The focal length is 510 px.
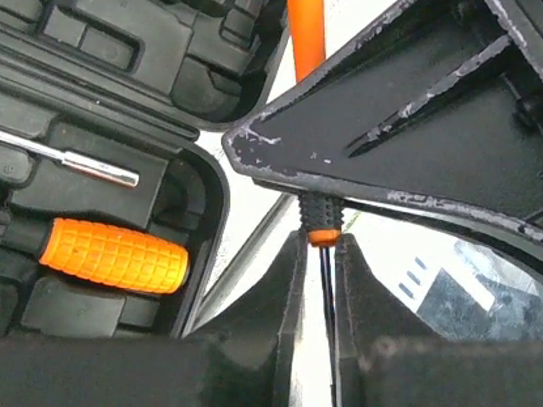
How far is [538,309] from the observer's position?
420 millimetres

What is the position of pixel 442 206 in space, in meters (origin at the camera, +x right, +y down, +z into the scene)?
(0.040, 0.001, 0.115)

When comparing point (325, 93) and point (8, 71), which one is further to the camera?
point (8, 71)

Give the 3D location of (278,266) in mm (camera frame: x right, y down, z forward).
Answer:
(2, 14, 114)

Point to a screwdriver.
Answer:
(308, 7)

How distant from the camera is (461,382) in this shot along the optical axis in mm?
31

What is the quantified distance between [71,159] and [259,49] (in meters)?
0.114

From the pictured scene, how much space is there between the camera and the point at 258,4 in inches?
11.27

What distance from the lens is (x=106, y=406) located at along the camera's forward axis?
3.3 centimetres

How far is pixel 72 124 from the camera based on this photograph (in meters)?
0.238

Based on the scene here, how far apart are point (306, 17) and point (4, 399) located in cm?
13.5

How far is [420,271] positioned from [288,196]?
120mm

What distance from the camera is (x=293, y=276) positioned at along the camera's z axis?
106 millimetres

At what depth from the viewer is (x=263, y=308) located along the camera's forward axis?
0.295ft

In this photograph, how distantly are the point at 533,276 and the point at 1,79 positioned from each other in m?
0.211

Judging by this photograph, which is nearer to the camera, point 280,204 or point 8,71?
point 8,71

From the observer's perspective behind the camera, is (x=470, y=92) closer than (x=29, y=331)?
Yes

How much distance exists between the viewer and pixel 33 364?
35 millimetres
